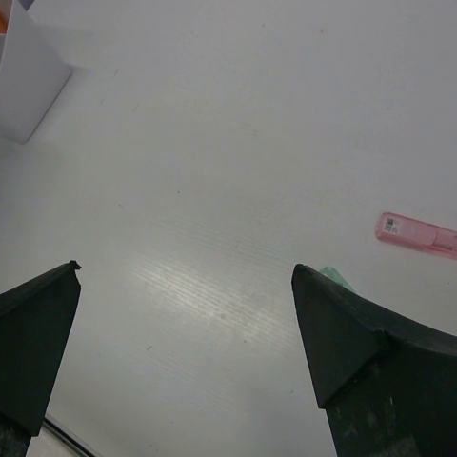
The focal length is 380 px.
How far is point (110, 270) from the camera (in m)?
0.432
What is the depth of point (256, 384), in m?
0.338
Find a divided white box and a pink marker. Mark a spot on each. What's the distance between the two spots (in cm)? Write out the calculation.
Divided white box: pixel (5, 78), depth ≈ 50.0 cm
Pink marker: pixel (396, 228), depth ≈ 34.0 cm
Gap in the image plane ≈ 48.6 cm
Depth gap = 50.0 − 34.0 = 16.0 cm
Straight-line distance = √(gap in the image plane² + depth gap²) = √(48.6² + 16.0²) = 51.2 cm
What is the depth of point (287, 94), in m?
0.451
